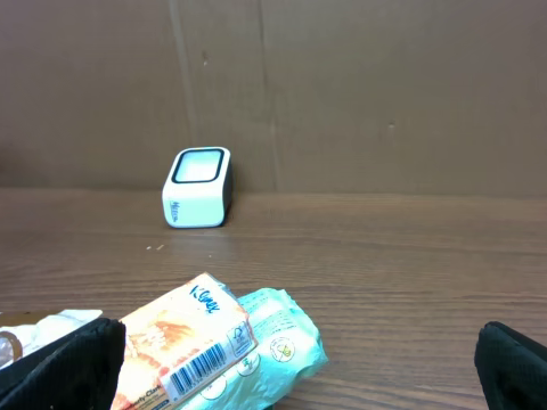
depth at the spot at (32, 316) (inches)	15.9
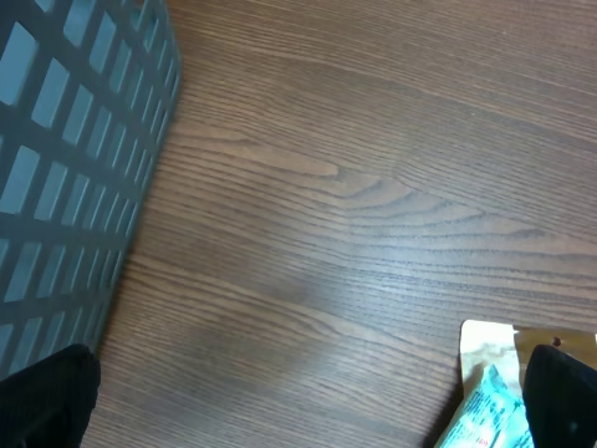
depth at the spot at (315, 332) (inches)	13.2
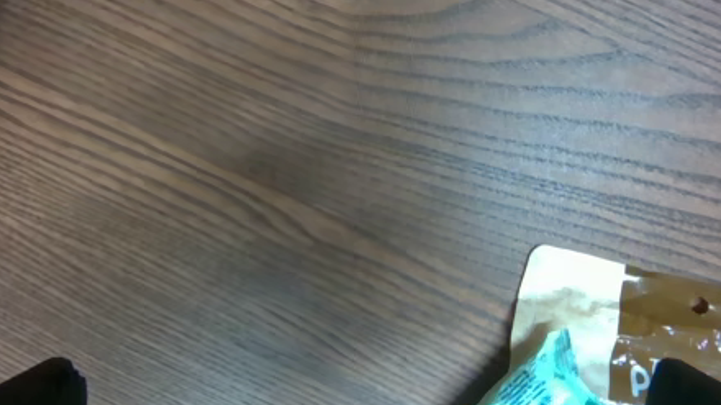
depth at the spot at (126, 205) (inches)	10.4
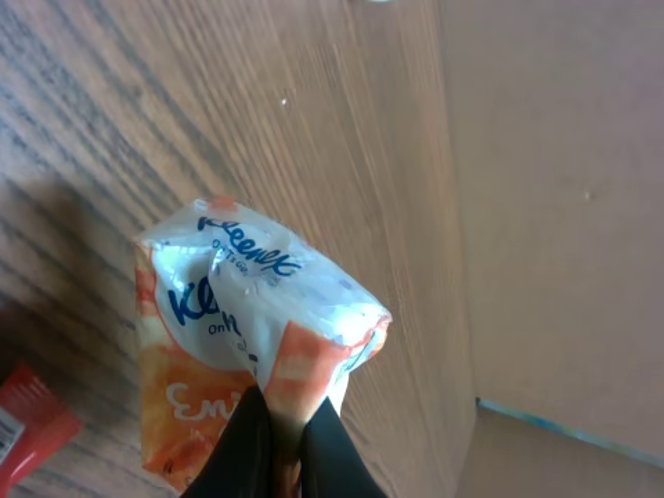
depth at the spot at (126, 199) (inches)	5.1
